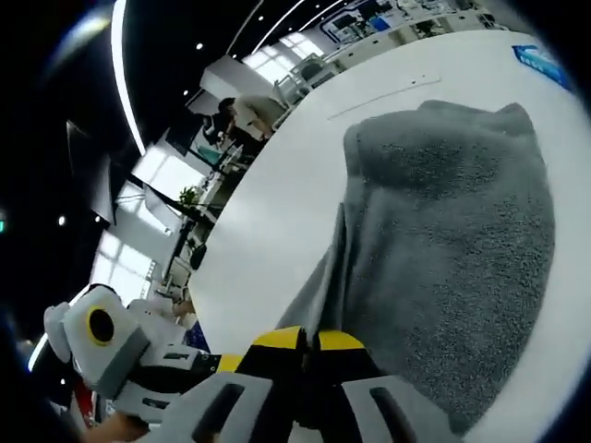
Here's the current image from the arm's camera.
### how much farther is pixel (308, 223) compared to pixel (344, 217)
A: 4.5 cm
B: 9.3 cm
B

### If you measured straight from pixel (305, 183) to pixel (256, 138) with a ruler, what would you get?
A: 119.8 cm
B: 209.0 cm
B

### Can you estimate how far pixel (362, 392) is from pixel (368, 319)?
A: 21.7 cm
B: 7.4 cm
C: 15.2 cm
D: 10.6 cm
B

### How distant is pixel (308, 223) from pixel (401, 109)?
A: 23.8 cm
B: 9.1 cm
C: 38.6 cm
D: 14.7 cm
A

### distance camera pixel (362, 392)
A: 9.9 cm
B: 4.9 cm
B

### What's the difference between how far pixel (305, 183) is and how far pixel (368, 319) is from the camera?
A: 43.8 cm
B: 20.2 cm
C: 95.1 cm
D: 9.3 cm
B

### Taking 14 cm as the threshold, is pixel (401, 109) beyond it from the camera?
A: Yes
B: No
A

